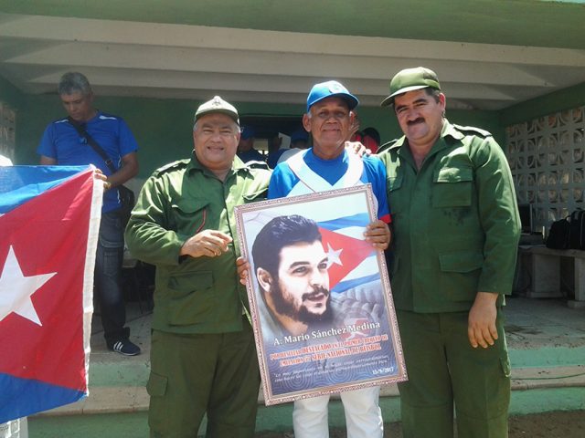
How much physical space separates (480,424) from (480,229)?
0.89m

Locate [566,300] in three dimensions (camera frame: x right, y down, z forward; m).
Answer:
(3.31, 0.99, 6.27)

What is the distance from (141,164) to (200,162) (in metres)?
4.37

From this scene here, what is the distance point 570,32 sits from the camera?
14.9ft

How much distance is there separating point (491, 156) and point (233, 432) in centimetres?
175

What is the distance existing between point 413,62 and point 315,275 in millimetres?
4042

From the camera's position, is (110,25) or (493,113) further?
(493,113)

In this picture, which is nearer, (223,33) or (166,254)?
(166,254)

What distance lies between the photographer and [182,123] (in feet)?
21.7

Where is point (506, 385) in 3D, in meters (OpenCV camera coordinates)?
(0.98, 0.77, 2.38)

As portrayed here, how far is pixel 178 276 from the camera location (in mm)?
2371

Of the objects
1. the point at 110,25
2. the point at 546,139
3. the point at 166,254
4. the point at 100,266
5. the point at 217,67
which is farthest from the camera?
the point at 546,139

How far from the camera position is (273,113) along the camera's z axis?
6.85 m

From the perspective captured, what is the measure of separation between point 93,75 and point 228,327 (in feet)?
14.0

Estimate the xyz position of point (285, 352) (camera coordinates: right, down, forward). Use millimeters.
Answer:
(-30, 578, 2236)

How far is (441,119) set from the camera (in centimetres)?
245

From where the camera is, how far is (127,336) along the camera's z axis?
378cm

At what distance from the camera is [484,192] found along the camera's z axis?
2.30 m

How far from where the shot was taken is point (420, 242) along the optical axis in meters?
2.37

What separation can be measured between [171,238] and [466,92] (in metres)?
5.42

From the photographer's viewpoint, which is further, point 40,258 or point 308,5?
point 308,5

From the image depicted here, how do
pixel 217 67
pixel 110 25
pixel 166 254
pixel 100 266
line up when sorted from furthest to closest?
pixel 217 67 > pixel 110 25 > pixel 100 266 > pixel 166 254

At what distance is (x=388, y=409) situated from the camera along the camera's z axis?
360 centimetres
